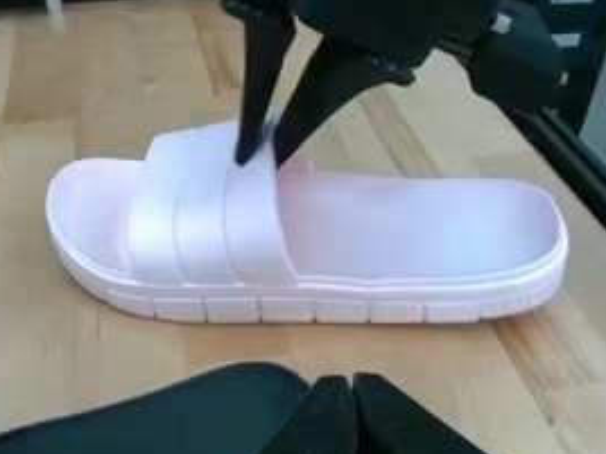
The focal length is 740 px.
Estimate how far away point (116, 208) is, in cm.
37.3
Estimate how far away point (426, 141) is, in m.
0.470
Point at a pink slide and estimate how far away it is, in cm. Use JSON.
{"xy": [308, 242], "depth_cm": 34.1}
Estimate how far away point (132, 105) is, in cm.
50.7
